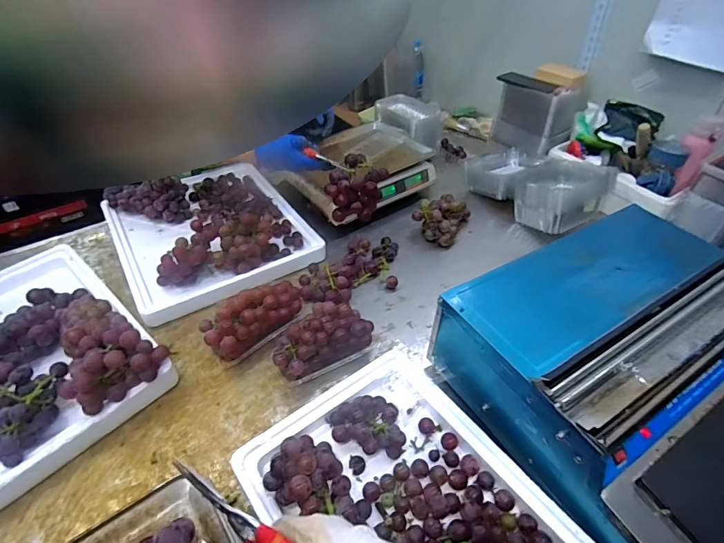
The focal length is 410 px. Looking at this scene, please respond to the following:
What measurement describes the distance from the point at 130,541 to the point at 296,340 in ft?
1.04

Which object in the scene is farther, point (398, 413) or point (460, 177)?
point (460, 177)

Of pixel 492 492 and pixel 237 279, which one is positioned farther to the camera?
pixel 237 279

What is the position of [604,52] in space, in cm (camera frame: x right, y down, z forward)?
(69.5, -62.7, 117.0)

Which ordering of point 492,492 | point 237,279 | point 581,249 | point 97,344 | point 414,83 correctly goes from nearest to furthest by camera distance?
point 492,492
point 97,344
point 581,249
point 237,279
point 414,83

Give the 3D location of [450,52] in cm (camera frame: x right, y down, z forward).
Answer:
(37.4, -93.1, 173.1)

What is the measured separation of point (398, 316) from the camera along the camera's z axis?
2.649 feet

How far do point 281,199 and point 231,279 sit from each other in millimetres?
291

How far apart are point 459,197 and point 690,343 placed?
72.9cm

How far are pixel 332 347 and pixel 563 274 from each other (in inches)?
15.78

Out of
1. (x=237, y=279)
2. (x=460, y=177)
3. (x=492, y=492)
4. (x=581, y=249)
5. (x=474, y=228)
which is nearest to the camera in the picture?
(x=492, y=492)

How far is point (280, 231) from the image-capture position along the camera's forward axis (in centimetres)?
93.6

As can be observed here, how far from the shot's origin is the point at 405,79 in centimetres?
167.9

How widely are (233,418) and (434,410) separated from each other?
0.31 m

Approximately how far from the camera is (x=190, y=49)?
1.45m

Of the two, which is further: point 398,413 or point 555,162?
point 555,162

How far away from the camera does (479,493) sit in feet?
1.76

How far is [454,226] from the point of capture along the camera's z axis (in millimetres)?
975

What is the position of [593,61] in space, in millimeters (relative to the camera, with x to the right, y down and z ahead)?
(685, -621, 1204)

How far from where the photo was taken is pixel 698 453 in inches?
20.40

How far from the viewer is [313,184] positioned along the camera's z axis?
3.259ft

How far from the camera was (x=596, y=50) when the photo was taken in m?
1.19

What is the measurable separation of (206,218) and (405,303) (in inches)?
20.33
